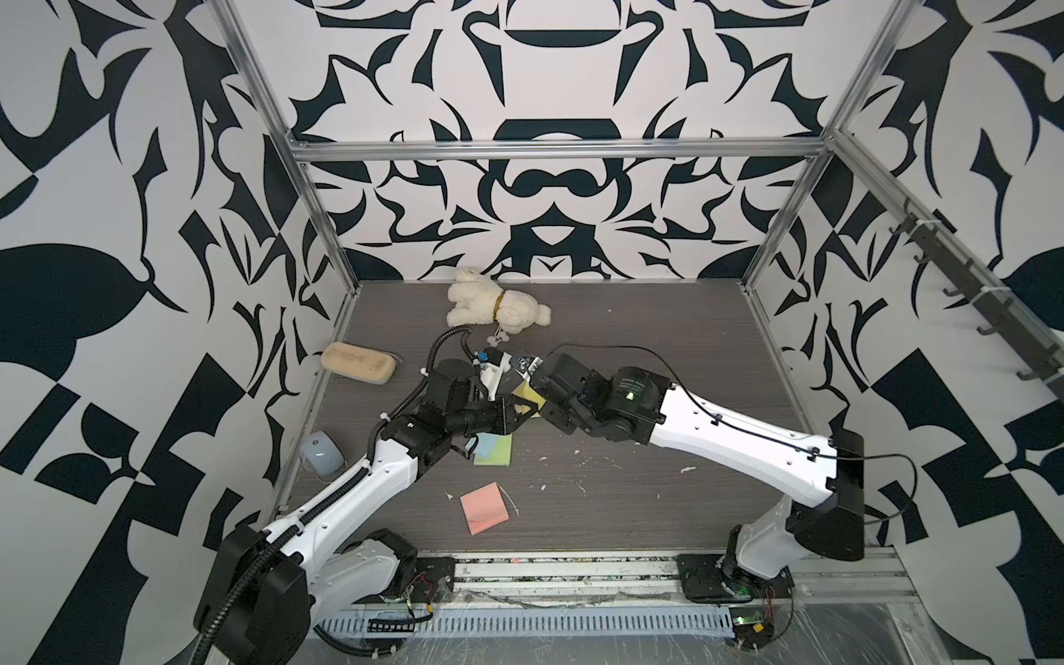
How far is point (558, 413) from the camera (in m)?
0.65
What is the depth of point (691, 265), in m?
1.23
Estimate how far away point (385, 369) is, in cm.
99.1
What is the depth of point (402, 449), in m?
0.56
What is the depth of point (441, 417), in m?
0.61
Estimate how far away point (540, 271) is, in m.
1.24
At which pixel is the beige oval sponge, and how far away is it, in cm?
(372, 365), 99.0 cm
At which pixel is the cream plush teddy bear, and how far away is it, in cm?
(474, 297), 105.3 cm
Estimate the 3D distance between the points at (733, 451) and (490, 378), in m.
0.41
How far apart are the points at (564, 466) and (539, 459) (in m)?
0.05
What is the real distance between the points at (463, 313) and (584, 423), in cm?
61.5
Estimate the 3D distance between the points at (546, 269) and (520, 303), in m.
0.23
